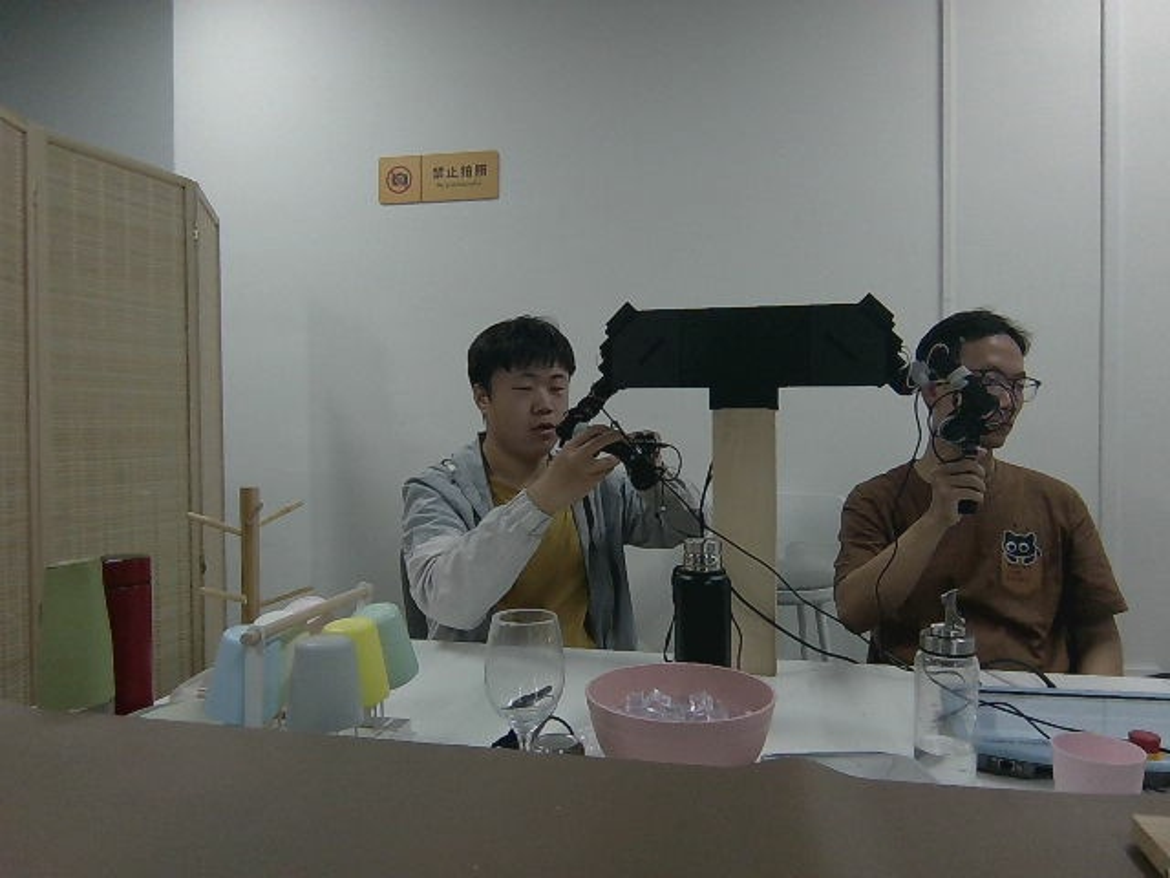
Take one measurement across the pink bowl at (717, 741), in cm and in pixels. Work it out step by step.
Real span ≈ 17.5 cm
Opposite edges: (589, 706), (770, 719)
Apparent span = √((770 − 589)² + (719 − 706)²) = 181 px
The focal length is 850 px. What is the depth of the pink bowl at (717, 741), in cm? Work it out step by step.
Depth = focal length × real span / apparent span = 850 × 17.5 / 181 = 82.2 cm
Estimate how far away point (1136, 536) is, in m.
2.352
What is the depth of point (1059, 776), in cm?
76.5
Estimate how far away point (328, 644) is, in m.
0.833
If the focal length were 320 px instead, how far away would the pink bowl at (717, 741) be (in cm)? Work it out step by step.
Depth = focal length × real span / apparent span = 320 × 17.5 / 181 = 30.9 cm
